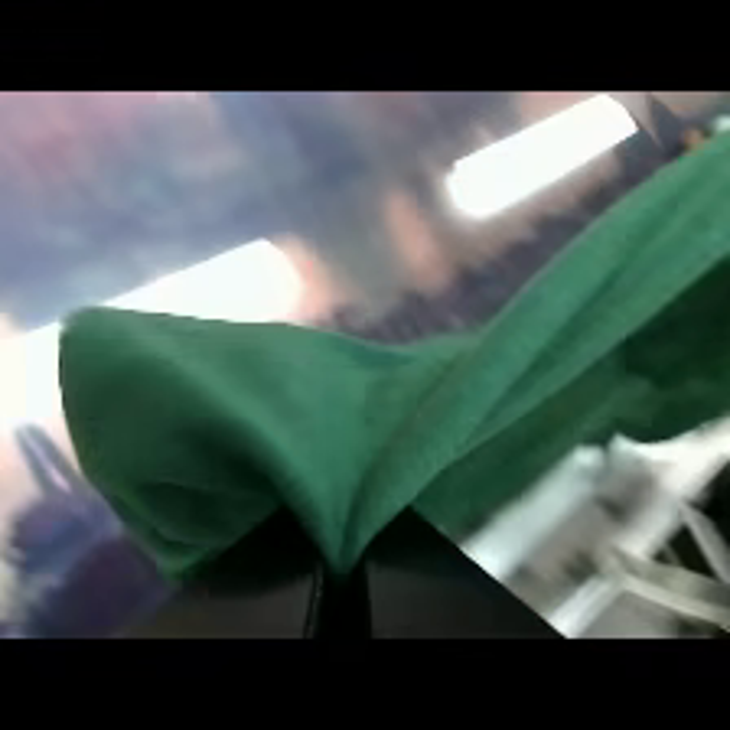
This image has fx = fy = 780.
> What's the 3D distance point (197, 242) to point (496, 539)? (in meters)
Looks like 0.349 meters.
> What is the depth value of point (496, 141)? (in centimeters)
The depth is 79.1 centimeters.
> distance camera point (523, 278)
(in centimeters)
About 76.6 centimeters.
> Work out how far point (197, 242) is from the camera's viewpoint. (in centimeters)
Around 62.0 centimeters.
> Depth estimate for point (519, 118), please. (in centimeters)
Somewhere near 81.1 centimeters.
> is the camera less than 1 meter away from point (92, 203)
Yep
